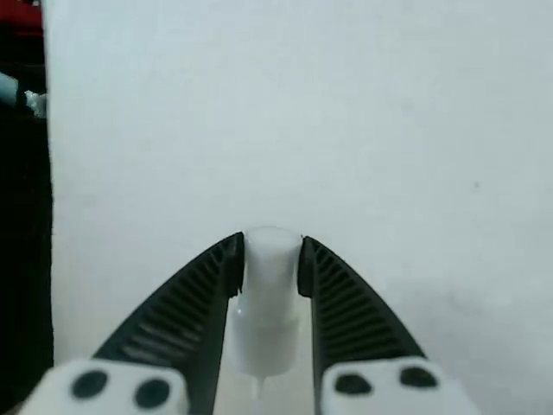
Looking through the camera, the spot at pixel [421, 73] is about 16.1 cm away.
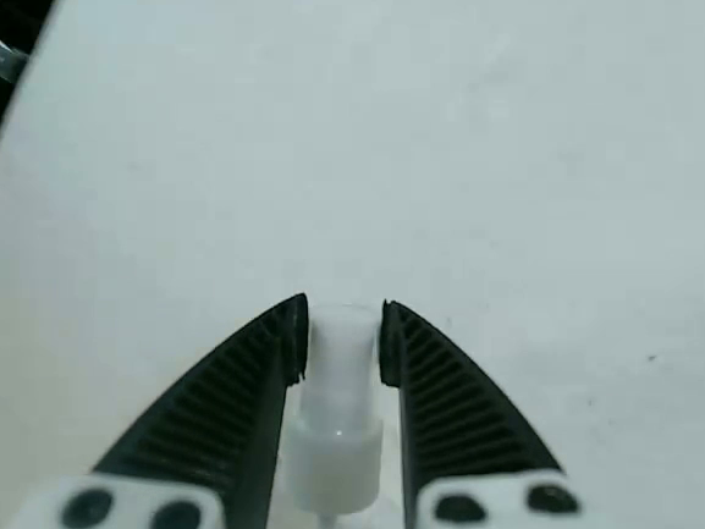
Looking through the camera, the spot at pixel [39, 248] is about 31.5 cm away.
